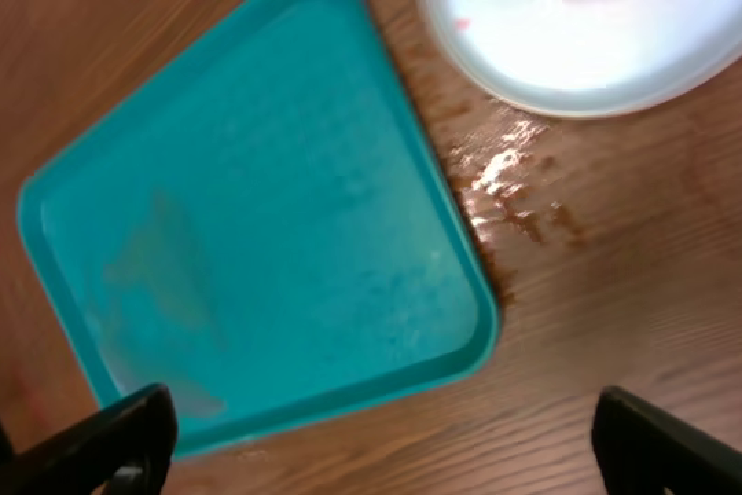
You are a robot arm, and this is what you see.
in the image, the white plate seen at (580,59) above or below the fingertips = above
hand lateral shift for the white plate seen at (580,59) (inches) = right: 4.5
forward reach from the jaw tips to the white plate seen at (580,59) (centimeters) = 20.7
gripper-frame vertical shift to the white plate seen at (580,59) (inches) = up: 2.5
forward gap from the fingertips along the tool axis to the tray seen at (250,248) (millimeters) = 258
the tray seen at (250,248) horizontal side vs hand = left
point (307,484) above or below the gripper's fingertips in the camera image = below
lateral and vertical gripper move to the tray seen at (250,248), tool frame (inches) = left: 4.3, then down: 3.2
